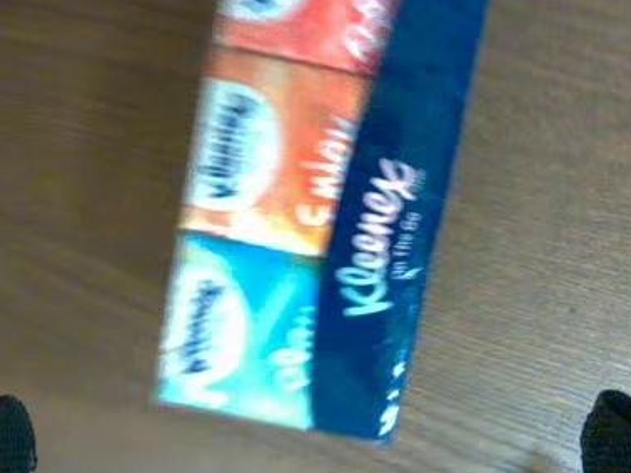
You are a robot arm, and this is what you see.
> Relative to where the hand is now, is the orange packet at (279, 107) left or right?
left
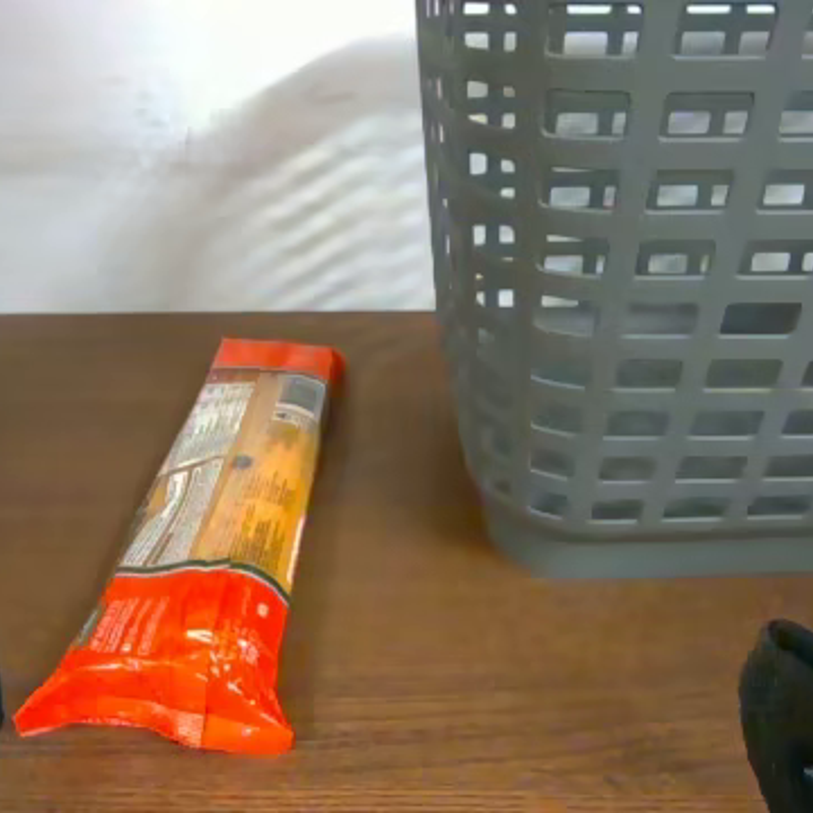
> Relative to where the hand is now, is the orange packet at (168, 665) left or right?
left
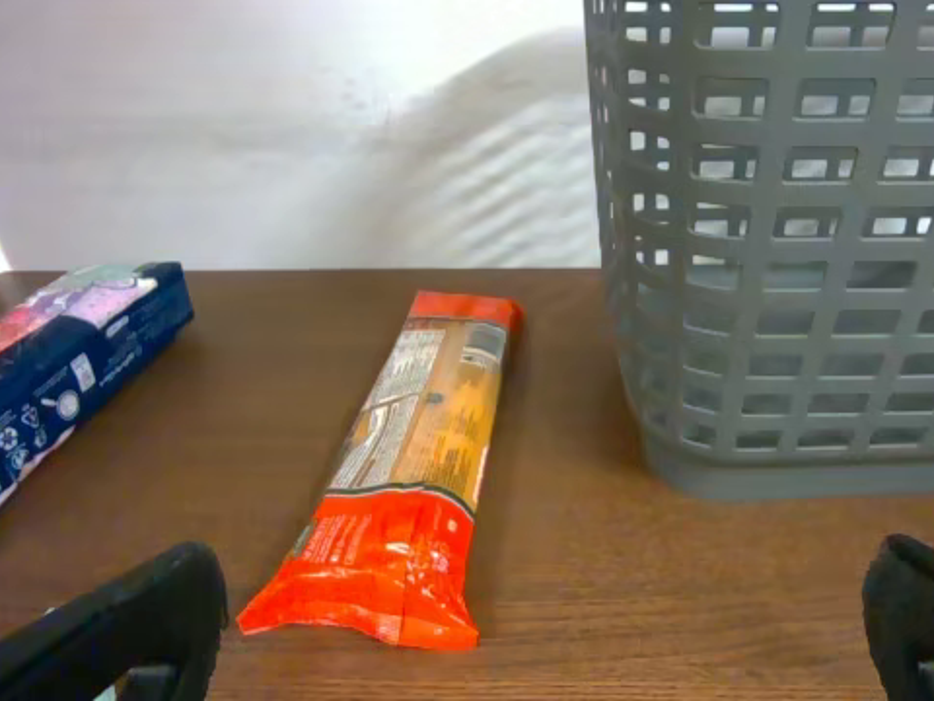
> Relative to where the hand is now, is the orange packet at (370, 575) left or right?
left
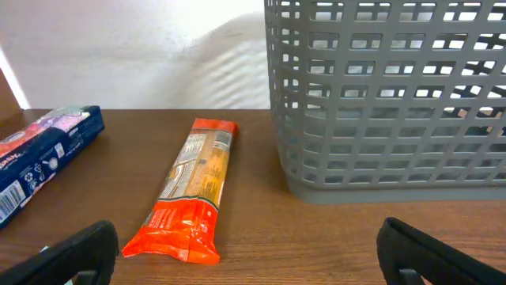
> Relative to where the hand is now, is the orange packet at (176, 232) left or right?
left
